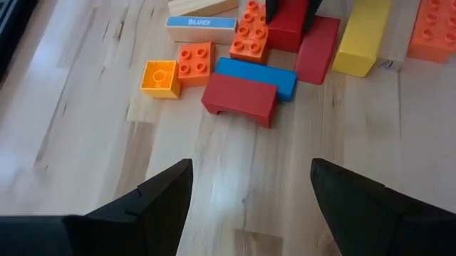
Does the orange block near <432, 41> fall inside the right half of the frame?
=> yes
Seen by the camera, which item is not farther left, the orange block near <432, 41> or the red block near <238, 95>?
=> the orange block
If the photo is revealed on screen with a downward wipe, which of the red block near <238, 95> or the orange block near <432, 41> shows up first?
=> the orange block
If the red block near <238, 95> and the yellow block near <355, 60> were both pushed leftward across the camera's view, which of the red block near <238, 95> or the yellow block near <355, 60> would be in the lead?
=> the red block
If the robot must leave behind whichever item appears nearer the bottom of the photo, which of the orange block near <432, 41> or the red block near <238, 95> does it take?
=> the orange block
